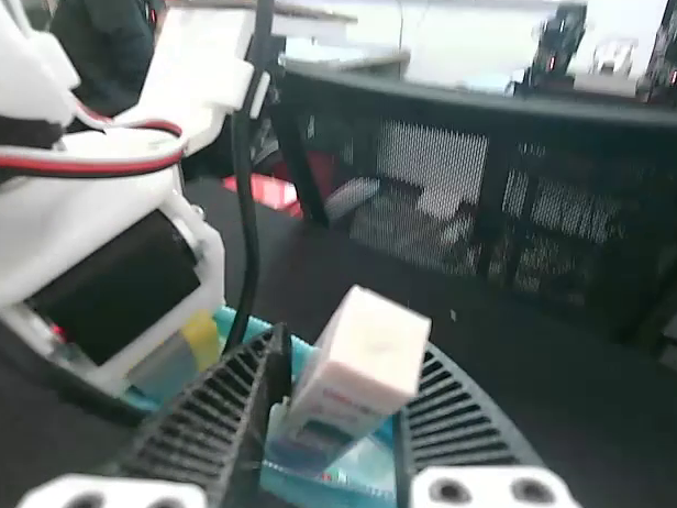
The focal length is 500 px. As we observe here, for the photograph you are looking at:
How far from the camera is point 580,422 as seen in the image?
34.4 centimetres

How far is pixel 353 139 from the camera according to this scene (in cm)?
48.5

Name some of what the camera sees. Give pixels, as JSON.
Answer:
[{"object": "printed sleeve", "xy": [362, 362]}]

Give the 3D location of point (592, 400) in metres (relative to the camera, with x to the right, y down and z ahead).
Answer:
(0.182, 0.105, 0.360)

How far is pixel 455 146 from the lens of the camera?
434 mm

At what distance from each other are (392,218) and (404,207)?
22 mm

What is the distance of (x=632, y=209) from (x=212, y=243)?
1.210 feet

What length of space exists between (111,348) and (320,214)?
45.7cm

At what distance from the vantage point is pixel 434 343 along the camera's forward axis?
1.338 ft

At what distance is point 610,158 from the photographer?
0.375 m

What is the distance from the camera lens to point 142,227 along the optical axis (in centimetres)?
11.9

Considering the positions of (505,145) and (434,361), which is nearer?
(434,361)

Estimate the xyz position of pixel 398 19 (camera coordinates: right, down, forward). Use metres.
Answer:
(0.285, -1.119, 2.382)

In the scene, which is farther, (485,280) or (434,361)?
(485,280)

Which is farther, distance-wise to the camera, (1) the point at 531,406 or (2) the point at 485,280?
(2) the point at 485,280

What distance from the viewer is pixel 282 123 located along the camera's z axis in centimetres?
51.6

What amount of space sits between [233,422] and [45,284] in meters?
0.052

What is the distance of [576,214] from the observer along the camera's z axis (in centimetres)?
42.0
